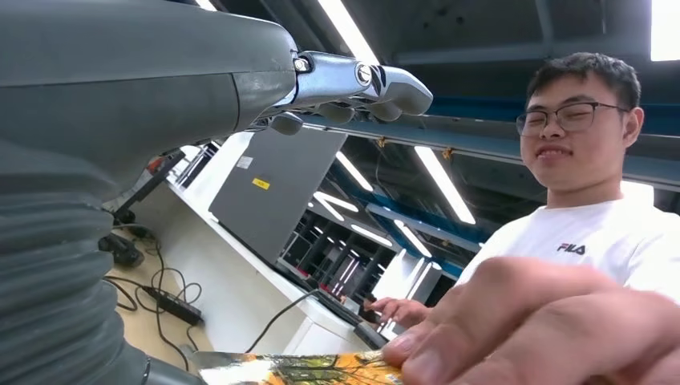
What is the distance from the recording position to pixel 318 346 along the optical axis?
0.429m

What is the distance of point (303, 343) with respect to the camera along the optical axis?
0.416 m

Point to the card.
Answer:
[297,371]

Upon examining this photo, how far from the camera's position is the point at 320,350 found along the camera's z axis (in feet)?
1.413
